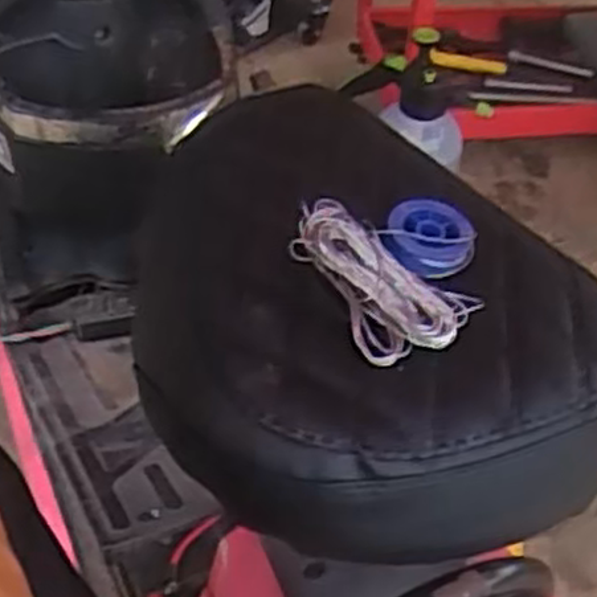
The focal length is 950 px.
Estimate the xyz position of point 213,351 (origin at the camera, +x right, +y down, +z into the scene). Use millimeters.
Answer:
(-34, 22, 387)

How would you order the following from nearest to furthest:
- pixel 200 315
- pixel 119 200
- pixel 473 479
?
pixel 473 479
pixel 200 315
pixel 119 200

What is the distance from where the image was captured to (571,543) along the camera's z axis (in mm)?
1161

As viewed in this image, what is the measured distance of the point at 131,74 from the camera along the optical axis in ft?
2.946

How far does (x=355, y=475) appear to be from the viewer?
0.349m

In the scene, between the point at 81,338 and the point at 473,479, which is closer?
the point at 473,479

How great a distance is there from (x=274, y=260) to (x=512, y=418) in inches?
4.92

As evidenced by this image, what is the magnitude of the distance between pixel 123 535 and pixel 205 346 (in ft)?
0.827

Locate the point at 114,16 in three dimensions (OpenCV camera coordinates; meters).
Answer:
(-0.156, -0.241, 0.847)

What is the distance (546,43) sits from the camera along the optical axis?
6.013 feet

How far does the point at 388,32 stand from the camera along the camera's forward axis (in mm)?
1831

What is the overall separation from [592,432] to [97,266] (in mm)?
656

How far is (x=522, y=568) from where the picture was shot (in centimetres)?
46.6

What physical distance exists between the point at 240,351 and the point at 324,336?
0.034 meters

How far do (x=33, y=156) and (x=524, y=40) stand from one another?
1226mm

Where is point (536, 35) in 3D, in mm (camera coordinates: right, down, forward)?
(467, -514, 1860)

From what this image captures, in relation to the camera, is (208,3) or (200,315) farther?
(208,3)

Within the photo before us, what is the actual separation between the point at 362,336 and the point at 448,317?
0.035m

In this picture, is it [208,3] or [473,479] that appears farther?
[208,3]

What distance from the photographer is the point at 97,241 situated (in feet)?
2.952

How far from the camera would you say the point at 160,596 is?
72.9cm

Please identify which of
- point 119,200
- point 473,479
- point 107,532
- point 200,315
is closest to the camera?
point 473,479

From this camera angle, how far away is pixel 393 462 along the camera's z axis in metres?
0.349
